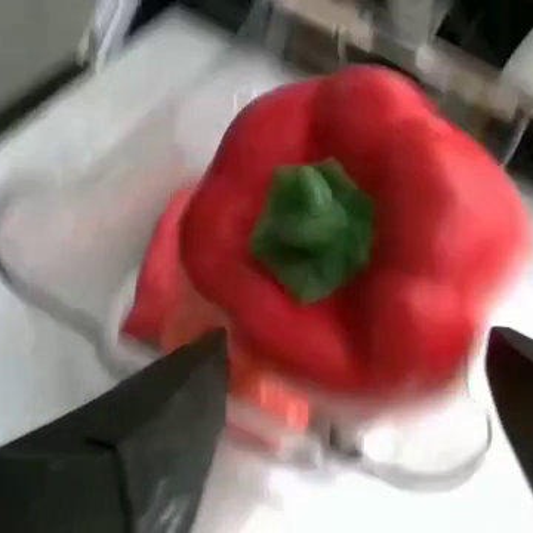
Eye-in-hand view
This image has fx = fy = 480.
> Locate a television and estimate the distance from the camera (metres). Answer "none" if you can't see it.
none
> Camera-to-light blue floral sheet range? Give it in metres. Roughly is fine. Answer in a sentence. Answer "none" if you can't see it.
none
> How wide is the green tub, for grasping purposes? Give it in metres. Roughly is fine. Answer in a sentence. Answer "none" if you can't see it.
none
